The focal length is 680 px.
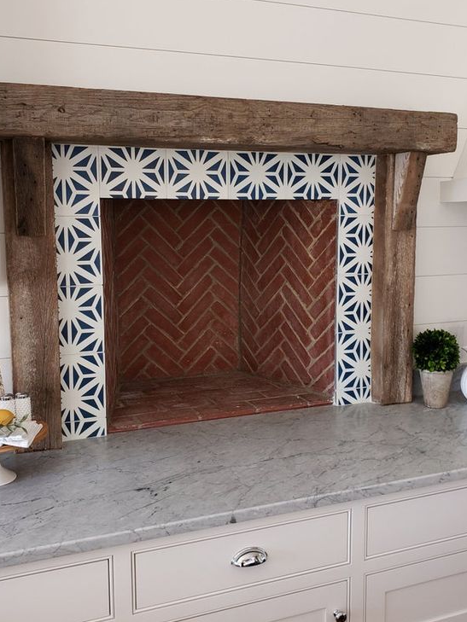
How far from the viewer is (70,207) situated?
1.71 metres

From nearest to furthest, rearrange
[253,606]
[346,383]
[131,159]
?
[253,606] → [131,159] → [346,383]

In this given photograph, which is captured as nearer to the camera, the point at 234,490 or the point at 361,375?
the point at 234,490

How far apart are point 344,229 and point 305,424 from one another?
0.58 m

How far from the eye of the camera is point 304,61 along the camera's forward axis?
1.83 meters

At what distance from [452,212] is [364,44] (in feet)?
2.01

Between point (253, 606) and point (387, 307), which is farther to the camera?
point (387, 307)

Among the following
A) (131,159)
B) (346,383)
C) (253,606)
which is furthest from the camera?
(346,383)

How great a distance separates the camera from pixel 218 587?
4.65ft

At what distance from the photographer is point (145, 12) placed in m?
1.64

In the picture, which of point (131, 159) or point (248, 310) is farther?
point (248, 310)

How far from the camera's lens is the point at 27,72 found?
1.58m

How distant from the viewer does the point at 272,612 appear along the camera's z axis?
1.47 metres

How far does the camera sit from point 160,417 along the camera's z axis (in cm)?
195

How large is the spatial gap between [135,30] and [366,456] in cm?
119

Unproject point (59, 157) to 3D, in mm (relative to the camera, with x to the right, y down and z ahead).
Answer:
(-436, -385, 1682)

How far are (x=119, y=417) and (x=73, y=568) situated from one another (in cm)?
67

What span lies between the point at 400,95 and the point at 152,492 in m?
1.32

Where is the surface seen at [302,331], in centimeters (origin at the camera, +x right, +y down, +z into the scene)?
(22, 7, 219)

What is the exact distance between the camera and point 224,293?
2405 mm

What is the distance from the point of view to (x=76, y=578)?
4.27 feet

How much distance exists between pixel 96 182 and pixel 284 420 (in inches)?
33.4

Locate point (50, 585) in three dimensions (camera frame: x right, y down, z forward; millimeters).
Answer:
(-343, 515, 1283)
